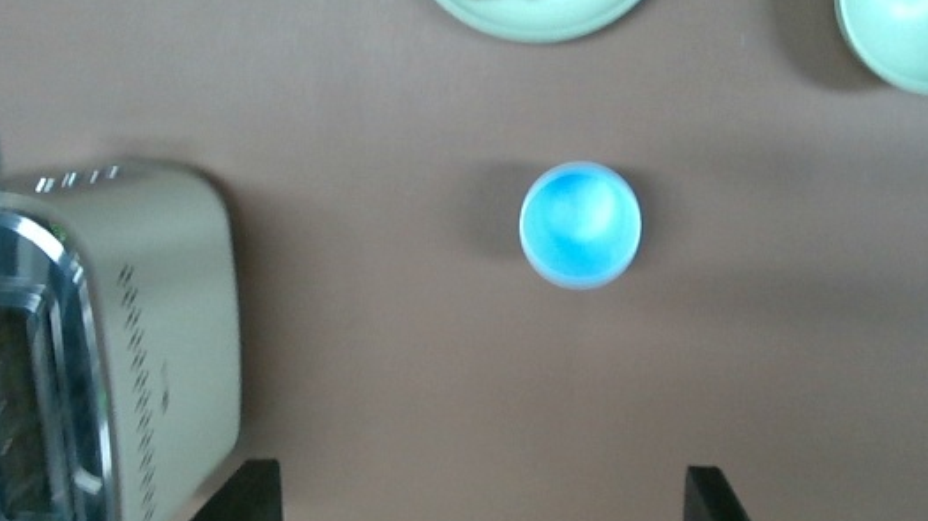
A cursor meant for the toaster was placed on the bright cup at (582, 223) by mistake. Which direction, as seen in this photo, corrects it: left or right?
left
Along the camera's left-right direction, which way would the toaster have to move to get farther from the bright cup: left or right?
left
